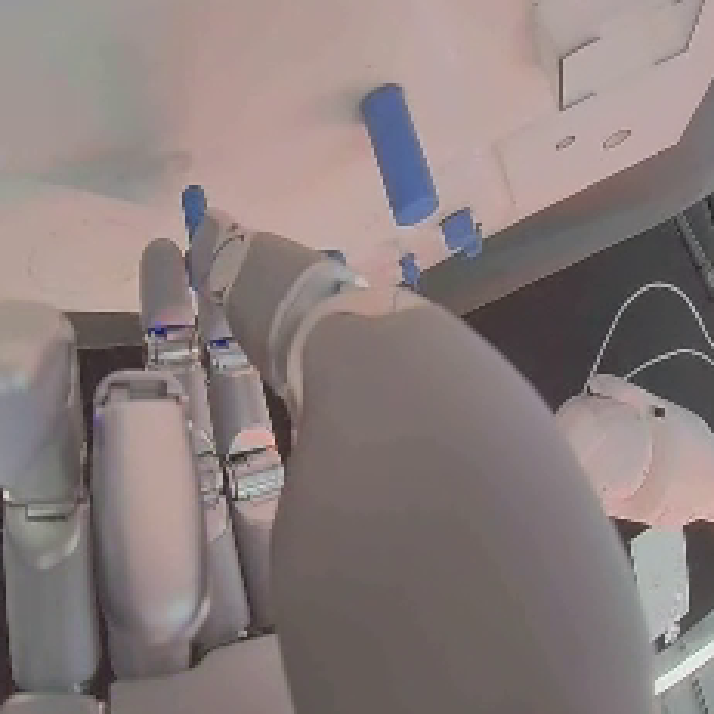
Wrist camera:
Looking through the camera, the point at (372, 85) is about 5.8 inches away.
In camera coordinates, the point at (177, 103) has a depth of 4.7 inches.
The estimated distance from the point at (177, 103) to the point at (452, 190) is 7.0 inches.
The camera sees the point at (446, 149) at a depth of 8.2 inches.
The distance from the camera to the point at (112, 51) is 3.6 inches.
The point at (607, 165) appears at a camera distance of 11.6 inches.
